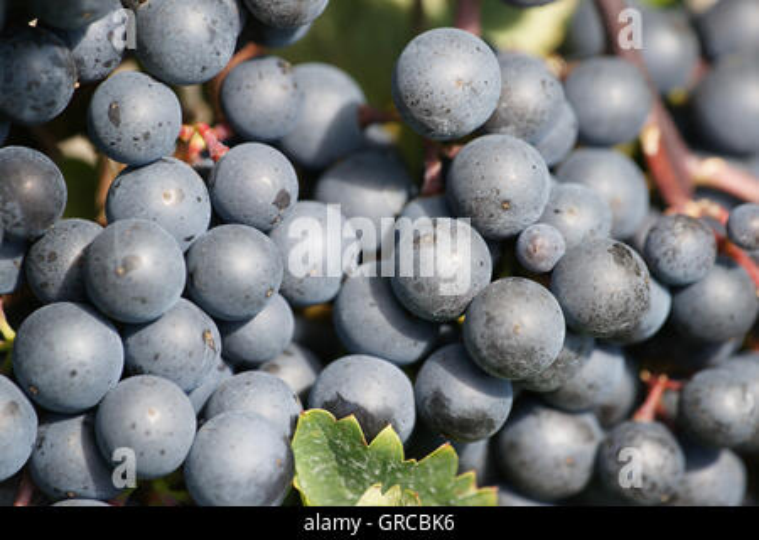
Operator: What width must the gripper clear to close on the blue grape at (446, 83)?
Robot: 14mm
Operator: How far is the grape stem at (651, 397) located from the green grape leaf at (373, 464)?
(1) 70mm (2) 31mm (3) 20mm (4) 46mm
Robot: 4
